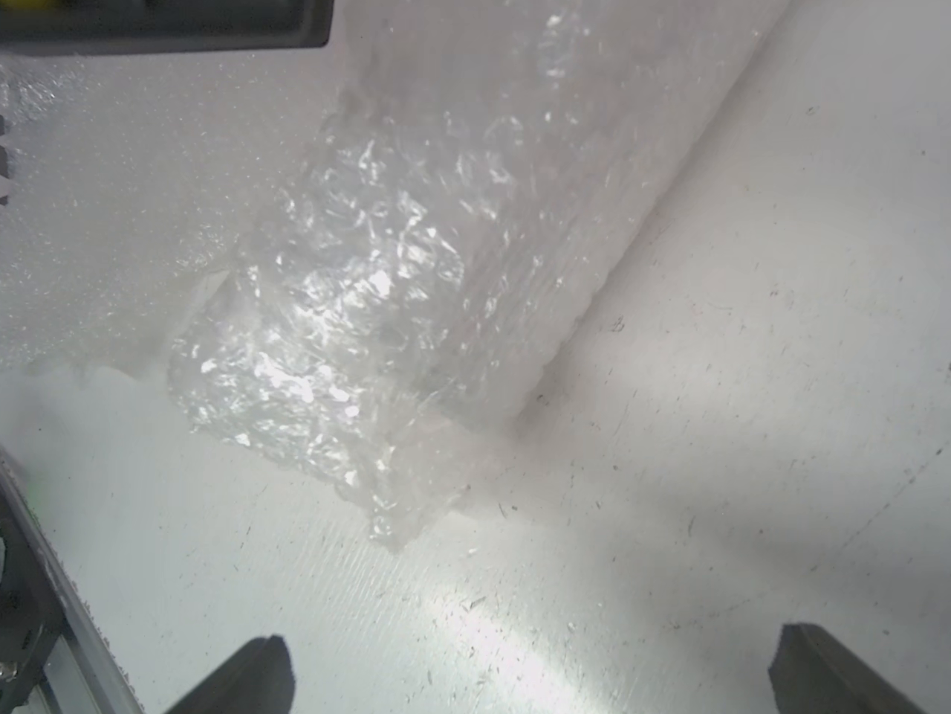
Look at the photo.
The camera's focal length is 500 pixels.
How far apart are the jaw tips and the bubble wrap at column 402, row 266? 9.1 cm
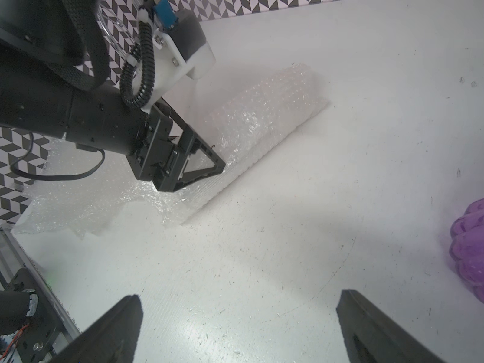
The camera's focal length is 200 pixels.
How far apart are the jaw tips and the bubble wrap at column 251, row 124? 25.2 cm
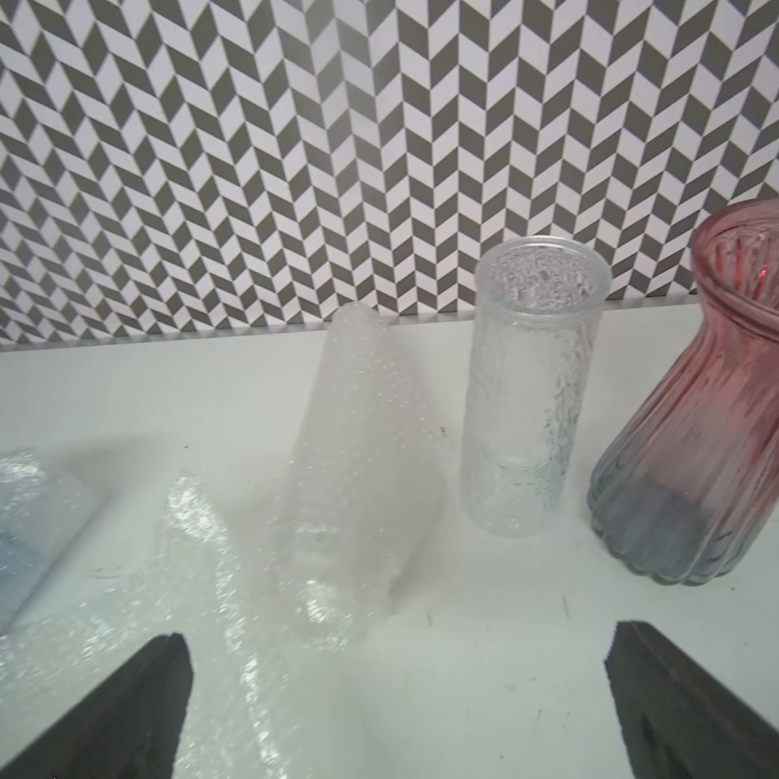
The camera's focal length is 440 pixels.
How far apart are the jaw tips and the bubble wrap at column 359, row 509? 20.0 cm
